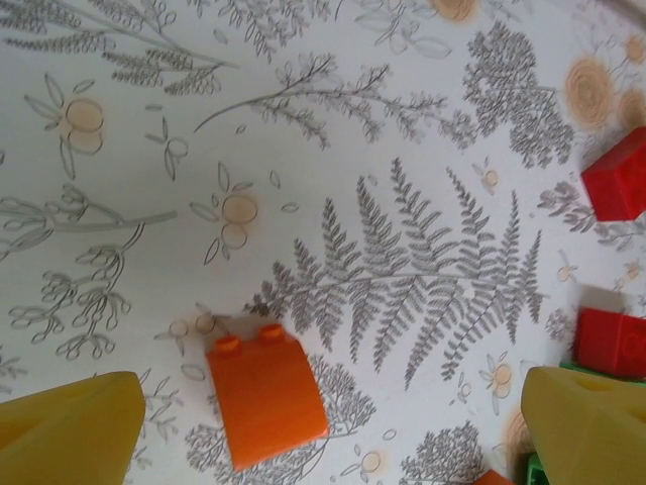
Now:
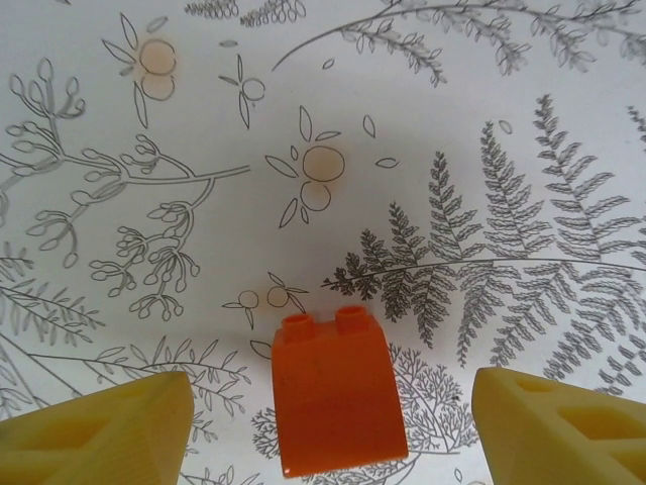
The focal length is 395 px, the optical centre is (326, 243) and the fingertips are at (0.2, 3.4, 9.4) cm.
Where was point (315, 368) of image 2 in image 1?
[251, 376]
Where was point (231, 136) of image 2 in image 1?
[158, 187]
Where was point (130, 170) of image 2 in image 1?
[56, 218]
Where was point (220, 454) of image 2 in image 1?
[155, 477]
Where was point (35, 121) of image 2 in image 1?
out of view
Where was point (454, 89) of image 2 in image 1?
[336, 152]
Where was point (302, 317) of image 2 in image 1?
[231, 338]
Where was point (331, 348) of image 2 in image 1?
[260, 359]
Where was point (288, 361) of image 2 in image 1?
[226, 373]
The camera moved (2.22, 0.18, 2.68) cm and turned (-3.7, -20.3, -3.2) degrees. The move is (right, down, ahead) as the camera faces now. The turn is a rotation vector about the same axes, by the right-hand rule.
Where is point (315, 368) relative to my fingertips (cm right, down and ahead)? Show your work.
Same point in image 1: (251, 376)
Lens distortion: small
Without the rotation = (251, 376) rotated by (3.7, 20.3, 3.2) degrees = (386, 347)
Parallax in x = 386 − 315 = 71 px
Pixels from centre = 386 − 326 = 60 px
Depth = (focal length × move right − pixels from centre × move ahead) ÷ parallax = (395 × 2.22 − 60 × 2.68) ÷ 71 = (876.9 − 160.8) ÷ 71 = 716.1 ÷ 71 = 10.1 cm
Right of the camera = (x − centre x) × depth ÷ focal length = (315 − 326) × 10.1 ÷ 395 = -0.3 cm
Down from the camera = (y − centre y) × depth ÷ focal length = (368 − 243) × 10.1 ÷ 395 = 3.2 cm
Offset = (right, down, depth) − fingertips = (-0.3, 3.2, 10.1) − (0.2, 3.4, 9.4) = (-0.5, -0.2, 0.7) cm
Would closing now pinch that exact spot? maybe
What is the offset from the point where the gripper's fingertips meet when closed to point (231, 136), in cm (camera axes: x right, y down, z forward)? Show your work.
Same point in image 1: (158, 187)
Lens distortion: small
Without the rotation = (158, 187) rotated by (3.7, 20.3, 3.2) degrees = (310, 161)
Parallax in x = 310 − 231 = 79 px
Pixels from centre = 310 − 326 = -16 px
Depth = (focal length × move right − pixels from centre × move ahead) ÷ parallax = (395 × 2.22 − (-16) × 2.68) ÷ 79 = (876.9 − (-42.88)) ÷ 79 = 919.78 ÷ 79 = 11.6 cm
Right of the camera = (x − centre x) × depth ÷ focal length = (231 − 326) × 11.6 ÷ 395 = -2.8 cm
Down from the camera = (y − centre y) × depth ÷ focal length = (136 − 243) × 11.6 ÷ 395 = -3.1 cm
Offset = (right, down, depth) − fingertips = (-2.8, -3.1, 11.6) − (0.2, 3.4, 9.4) = (-3.0, -6.5, 2.2) cm
Would closing now pinch that exact spot? no
